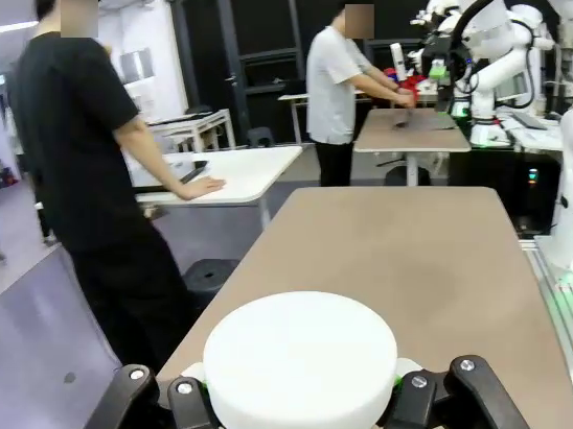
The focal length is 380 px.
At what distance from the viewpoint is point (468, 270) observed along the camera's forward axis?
2.117 ft

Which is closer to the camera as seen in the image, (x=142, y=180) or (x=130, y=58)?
(x=142, y=180)

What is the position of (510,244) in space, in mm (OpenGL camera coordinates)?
(471, -60, -698)

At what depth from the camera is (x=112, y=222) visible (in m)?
1.079

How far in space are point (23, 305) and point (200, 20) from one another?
184.07 inches

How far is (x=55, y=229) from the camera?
1.082 m

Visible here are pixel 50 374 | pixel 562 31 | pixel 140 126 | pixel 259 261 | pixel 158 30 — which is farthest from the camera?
pixel 158 30

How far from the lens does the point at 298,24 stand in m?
4.740

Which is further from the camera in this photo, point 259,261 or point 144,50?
point 144,50

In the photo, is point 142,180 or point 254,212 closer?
point 142,180

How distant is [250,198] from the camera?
1191 mm

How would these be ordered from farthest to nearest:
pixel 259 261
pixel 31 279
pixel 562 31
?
pixel 562 31 → pixel 31 279 → pixel 259 261

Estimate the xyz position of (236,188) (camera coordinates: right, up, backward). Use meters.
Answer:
(-0.167, 0.088, -1.261)

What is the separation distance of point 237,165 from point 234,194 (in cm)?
33.1

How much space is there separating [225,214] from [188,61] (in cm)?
325.7

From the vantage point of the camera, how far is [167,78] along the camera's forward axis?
5436 mm

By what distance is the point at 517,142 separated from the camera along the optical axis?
5.621 ft

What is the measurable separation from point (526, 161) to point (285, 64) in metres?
3.734

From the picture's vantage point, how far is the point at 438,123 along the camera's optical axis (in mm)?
2211

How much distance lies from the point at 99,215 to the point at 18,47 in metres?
6.227

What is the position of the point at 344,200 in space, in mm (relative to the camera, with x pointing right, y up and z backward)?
(157, 38, -1020)

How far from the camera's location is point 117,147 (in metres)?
1.072

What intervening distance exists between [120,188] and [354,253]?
74.3cm
